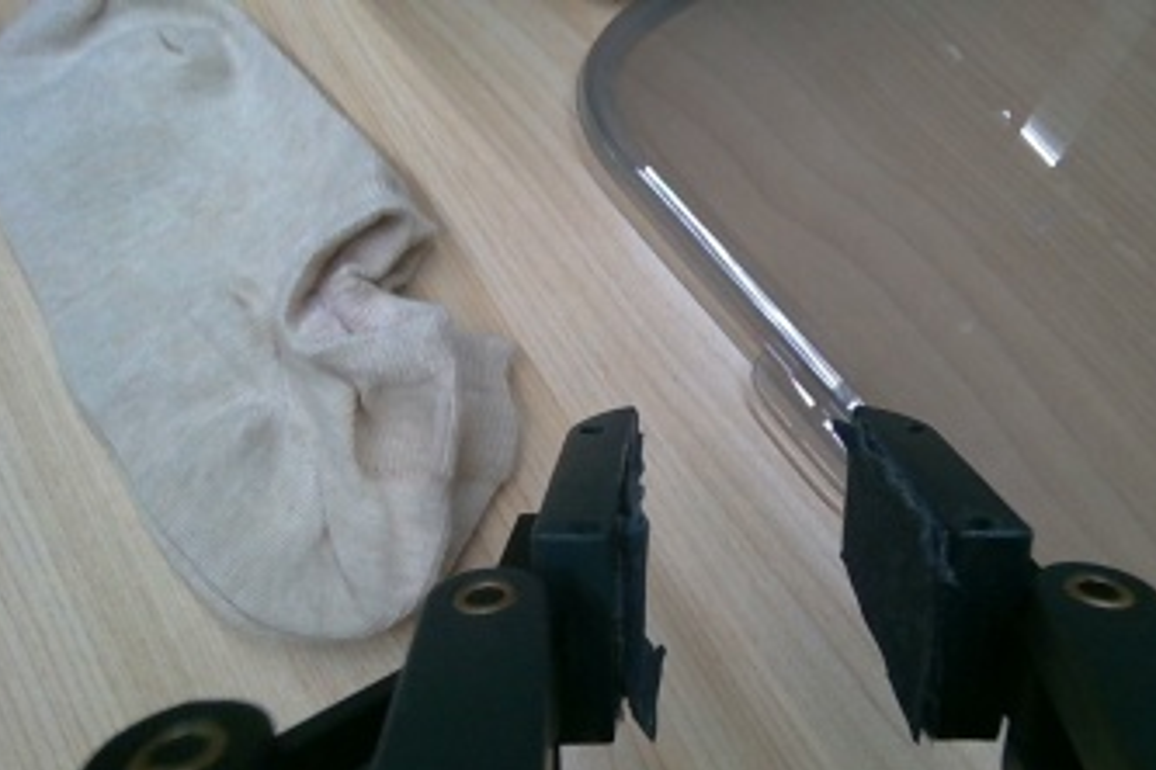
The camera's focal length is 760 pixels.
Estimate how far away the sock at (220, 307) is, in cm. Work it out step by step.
Physical span ≈ 9.0 cm
Edges: (73, 400), (408, 190)
Apparent span = sqrt((408 - 73)^2 + (400 - 190)^2) = 395 px
Depth = focal length * physical span / apparent span = 760 * 9.0 / 395 = 17.3 cm
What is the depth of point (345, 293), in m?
0.166
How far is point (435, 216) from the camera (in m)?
0.186
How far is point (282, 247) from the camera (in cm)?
18.1
